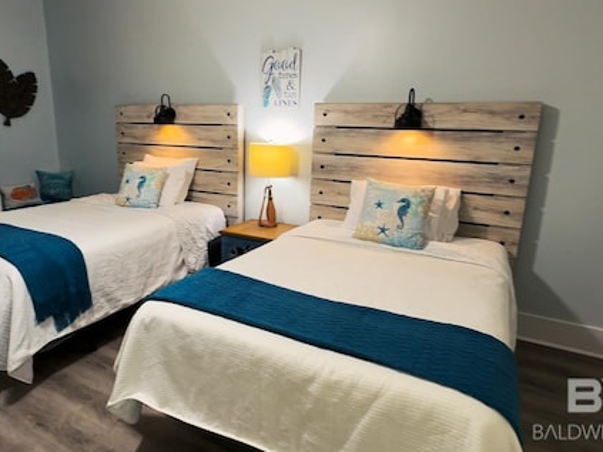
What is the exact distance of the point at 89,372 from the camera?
2207 millimetres

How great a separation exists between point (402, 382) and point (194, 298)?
2.66 feet

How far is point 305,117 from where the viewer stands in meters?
3.12

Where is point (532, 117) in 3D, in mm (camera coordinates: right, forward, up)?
(1271, 2450, 603)

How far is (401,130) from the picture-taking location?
277 centimetres

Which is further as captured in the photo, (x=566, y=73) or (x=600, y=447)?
(x=566, y=73)

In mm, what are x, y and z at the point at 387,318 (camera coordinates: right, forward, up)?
(298, 1526, -329)

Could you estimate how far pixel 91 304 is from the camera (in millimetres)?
2267

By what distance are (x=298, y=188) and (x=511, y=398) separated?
7.47 ft

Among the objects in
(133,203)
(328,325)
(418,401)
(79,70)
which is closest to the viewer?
(418,401)

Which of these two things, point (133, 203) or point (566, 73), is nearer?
point (566, 73)

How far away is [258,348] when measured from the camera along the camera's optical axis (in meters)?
1.37

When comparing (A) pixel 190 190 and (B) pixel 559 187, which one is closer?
(B) pixel 559 187

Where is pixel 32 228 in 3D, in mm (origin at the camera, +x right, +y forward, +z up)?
(-1661, 2436, -18)

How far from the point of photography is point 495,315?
1.64 m

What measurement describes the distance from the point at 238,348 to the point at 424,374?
582 millimetres

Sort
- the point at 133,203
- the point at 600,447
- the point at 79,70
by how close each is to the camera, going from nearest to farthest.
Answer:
1. the point at 600,447
2. the point at 133,203
3. the point at 79,70

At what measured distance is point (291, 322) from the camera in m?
1.46

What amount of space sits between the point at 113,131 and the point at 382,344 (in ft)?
11.7

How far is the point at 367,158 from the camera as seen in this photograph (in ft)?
9.48

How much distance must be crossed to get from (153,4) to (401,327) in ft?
11.1

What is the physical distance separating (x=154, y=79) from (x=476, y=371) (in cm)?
344

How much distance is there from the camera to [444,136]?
266 centimetres
